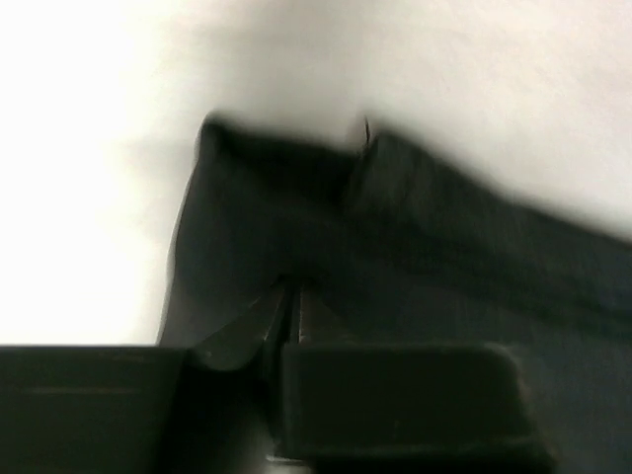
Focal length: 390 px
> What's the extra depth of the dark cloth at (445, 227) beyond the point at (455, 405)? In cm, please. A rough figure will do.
12 centimeters
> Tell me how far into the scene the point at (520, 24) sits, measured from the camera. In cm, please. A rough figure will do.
12 centimeters
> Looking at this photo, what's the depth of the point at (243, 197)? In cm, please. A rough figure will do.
15 centimeters
